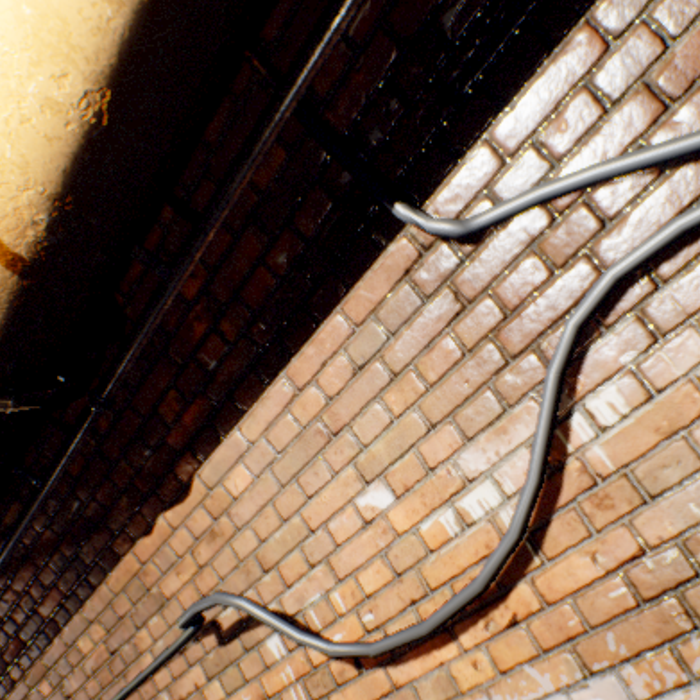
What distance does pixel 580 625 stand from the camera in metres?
1.30

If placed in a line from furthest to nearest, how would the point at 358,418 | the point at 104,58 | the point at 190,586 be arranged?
the point at 190,586 > the point at 358,418 > the point at 104,58

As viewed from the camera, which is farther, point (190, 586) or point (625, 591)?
point (190, 586)

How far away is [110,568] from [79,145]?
6.86 ft

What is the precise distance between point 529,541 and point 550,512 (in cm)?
10

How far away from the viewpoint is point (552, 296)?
4.47 feet

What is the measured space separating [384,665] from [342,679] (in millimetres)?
206

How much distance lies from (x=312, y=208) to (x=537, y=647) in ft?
4.39

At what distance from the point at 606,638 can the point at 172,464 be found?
165 cm

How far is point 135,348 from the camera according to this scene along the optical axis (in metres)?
1.62

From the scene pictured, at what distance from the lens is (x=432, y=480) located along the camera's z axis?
5.25 ft

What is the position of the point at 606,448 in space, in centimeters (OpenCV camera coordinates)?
(61, 24, 128)

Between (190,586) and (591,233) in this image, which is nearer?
(591,233)

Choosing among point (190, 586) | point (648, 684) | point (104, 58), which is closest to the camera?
point (104, 58)

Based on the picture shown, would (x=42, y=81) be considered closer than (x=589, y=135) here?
Yes

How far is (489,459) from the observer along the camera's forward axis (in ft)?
4.85

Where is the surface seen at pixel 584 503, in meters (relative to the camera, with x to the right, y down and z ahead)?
(0.57, 0.38, 1.31)

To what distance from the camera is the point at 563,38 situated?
128cm

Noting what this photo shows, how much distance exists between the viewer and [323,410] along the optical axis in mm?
1834

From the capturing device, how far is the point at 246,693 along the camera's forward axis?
2.17 m

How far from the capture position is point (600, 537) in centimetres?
128

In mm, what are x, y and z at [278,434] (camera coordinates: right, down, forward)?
(-229, 293, 1956)

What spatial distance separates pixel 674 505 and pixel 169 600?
6.85ft
